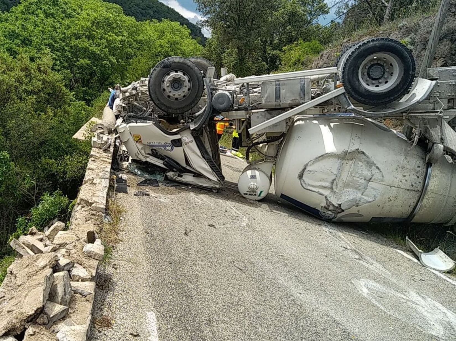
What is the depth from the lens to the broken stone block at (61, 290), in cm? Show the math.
Edge pixels: (66, 271), (58, 304)
Real size across the line of sight: about 23.8 cm
Apparent size = sqrt((66 - 58)^2 + (304 - 271)^2) = 34 px
Focal length: about 380 px
Depth = focal length * real size / apparent size = 380 * 23.8 / 34 = 266.0 cm
